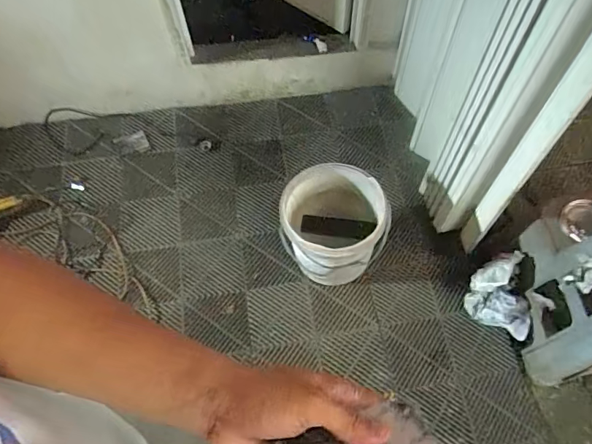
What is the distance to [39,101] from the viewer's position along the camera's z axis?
1.629 m

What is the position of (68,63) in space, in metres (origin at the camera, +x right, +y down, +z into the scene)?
(-0.748, -0.526, 1.565)

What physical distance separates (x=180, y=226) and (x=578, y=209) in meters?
1.299

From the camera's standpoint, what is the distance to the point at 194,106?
1756 millimetres

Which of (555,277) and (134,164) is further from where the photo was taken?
(134,164)

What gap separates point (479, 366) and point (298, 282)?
2.065ft

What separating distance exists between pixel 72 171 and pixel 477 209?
1.400m

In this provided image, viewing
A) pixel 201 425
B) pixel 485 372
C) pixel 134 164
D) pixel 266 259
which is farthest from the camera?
pixel 134 164

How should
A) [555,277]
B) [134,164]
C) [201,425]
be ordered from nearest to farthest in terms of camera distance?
[201,425]
[555,277]
[134,164]

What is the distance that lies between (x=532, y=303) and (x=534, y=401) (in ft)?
0.964

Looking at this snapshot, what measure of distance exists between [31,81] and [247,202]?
80.8 cm

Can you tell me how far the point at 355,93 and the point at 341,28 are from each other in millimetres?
295

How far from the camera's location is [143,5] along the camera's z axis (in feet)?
4.617

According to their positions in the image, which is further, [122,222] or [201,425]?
[122,222]

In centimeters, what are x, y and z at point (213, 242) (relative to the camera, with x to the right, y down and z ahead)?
(-28.3, 7.2, 159.4)

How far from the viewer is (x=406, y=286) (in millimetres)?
1489

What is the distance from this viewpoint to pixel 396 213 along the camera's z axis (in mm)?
1603

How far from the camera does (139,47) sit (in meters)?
1.531

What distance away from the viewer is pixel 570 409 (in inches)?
51.40

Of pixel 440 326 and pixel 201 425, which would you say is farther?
pixel 440 326

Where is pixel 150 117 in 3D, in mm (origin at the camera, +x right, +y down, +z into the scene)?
(-541, -391, 1739)

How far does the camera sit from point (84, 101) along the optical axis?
5.459 ft

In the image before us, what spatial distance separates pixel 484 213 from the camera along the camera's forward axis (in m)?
1.320
